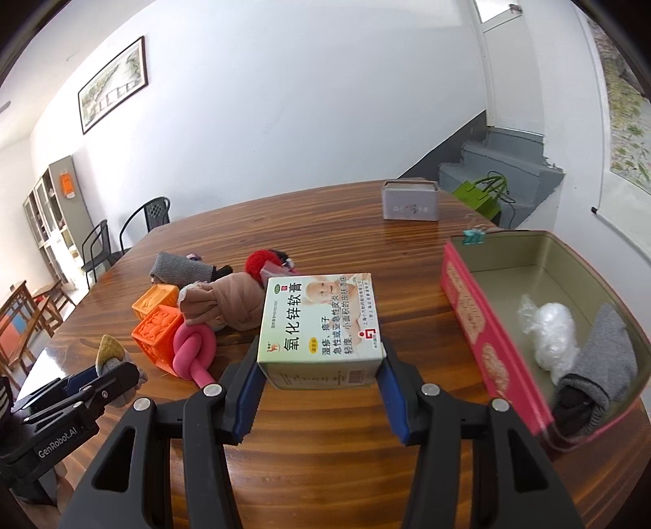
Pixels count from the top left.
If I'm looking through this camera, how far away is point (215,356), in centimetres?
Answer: 23.8 cm.
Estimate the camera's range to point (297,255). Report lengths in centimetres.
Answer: 39.2 cm.
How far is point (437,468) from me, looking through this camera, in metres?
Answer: 0.042 m.
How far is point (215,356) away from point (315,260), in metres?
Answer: 0.199 m.
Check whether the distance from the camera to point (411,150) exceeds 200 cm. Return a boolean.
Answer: False
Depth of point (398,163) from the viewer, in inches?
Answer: 66.3 in.
